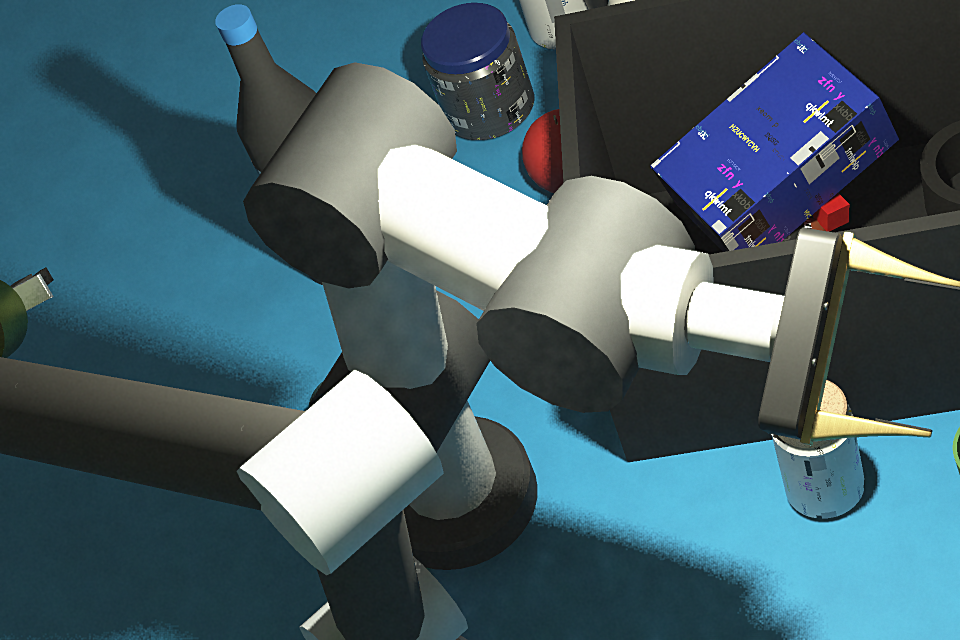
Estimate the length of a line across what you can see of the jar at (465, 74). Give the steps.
Actual span ≈ 8.7 cm
Edges: (432, 85), (521, 56)
Span in the image = sqrt((521 - 432)^2 + (85 - 56)^2) = 94 px
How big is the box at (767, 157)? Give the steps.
Actual span ≈ 17.0 cm
Edges: (694, 222), (858, 79)
Span in the image = sqrt((858 - 694)^2 + (222 - 79)^2) = 218 px
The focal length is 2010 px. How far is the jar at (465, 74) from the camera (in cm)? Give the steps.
Distance from the camera = focal length * actual span / span in the image = 2010 * 8.7 / 94 = 186.0 cm
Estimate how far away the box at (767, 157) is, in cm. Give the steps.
Distance from the camera = focal length * actual span / span in the image = 2010 * 17.0 / 218 = 156.7 cm
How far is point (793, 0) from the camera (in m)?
1.631
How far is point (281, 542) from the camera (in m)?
1.668
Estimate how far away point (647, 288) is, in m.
1.202
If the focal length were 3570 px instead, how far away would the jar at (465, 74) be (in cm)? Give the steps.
Distance from the camera = focal length * actual span / span in the image = 3570 * 8.7 / 94 = 330.4 cm
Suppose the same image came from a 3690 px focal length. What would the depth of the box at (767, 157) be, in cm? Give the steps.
Distance from the camera = focal length * actual span / span in the image = 3690 * 17.0 / 218 = 287.8 cm
